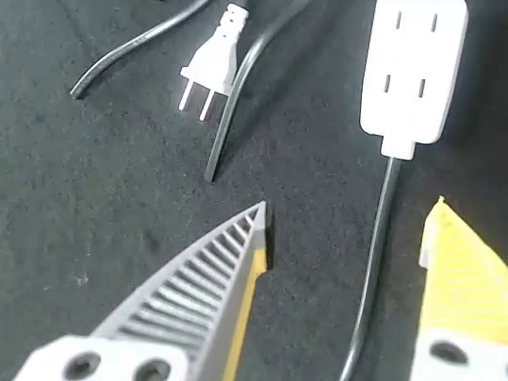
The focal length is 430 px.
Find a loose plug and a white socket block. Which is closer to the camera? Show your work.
Loose plug: pixel (212, 74), depth ≈ 18.9 cm
White socket block: pixel (413, 65), depth ≈ 15.0 cm
Compare the depths: 15.0 < 18.9
Closer to the camera: white socket block
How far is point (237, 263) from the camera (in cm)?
10.0
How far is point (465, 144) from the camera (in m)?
0.158
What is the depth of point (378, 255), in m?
0.168
